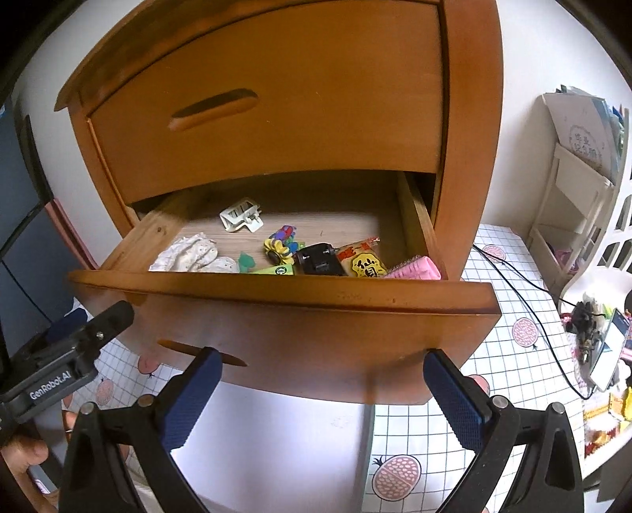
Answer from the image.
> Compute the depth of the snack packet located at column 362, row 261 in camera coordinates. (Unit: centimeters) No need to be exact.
That's 22 centimeters.
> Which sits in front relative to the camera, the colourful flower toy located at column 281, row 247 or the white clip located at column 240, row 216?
the colourful flower toy
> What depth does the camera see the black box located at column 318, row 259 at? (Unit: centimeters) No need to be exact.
23 centimeters or so.
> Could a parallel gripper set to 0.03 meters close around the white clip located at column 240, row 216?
no
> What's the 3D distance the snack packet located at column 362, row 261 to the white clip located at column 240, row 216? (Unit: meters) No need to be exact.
Estimated: 0.18 meters.
